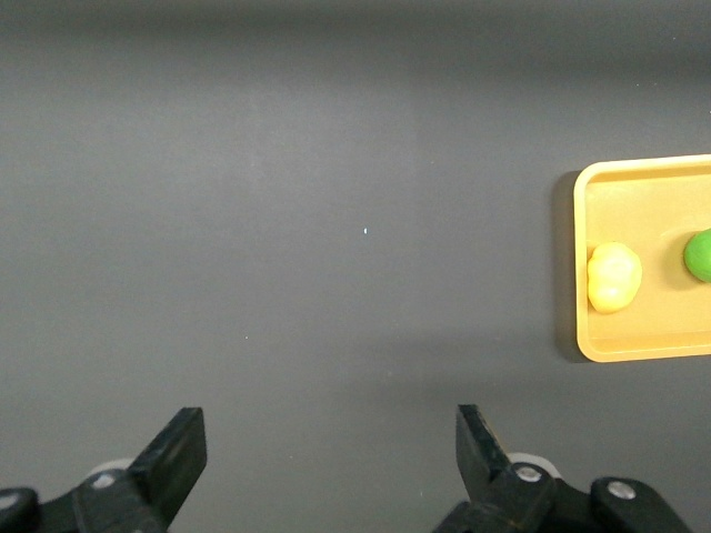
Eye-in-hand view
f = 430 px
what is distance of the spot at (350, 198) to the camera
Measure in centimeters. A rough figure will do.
Its depth is about 58 cm.
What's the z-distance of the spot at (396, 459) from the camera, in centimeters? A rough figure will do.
Close to 61 cm.
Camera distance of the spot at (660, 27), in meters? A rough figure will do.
The depth is 0.56 m.
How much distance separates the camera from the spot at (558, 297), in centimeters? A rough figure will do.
Roughly 59 cm from the viewpoint.
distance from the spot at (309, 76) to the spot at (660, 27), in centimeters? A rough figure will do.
Best guess: 46 cm.
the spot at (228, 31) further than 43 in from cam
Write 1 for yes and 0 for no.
0
